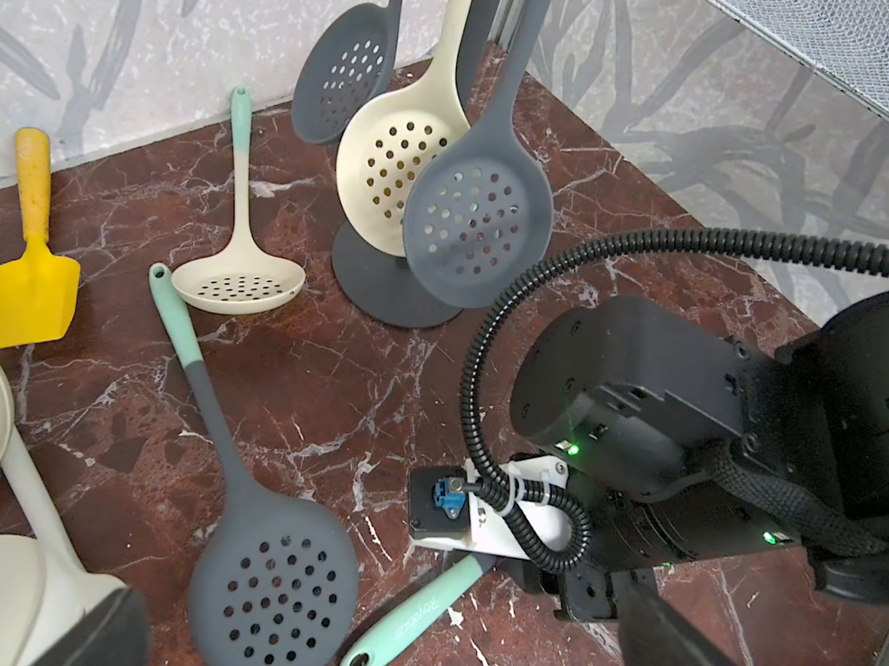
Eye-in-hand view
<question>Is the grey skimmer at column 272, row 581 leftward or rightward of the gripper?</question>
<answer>Left</answer>
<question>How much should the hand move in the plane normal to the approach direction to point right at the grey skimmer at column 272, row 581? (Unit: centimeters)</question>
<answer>6.7 centimeters to the left; 17.1 centimeters down</answer>
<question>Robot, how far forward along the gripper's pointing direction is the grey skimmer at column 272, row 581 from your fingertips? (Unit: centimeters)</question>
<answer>Approximately 14.0 centimeters</answer>
